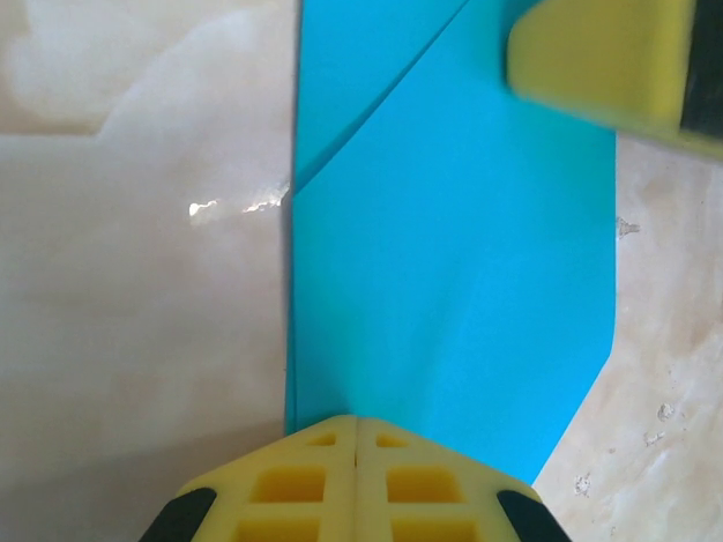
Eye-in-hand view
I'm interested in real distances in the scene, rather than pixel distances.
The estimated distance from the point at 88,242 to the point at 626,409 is 15.8 cm.
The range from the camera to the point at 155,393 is 7.5 cm.
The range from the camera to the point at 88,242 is 6.8 cm.
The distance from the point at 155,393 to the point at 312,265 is 3.5 cm.
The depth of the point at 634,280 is 14.2 cm.
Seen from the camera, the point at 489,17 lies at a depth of 10.1 cm.
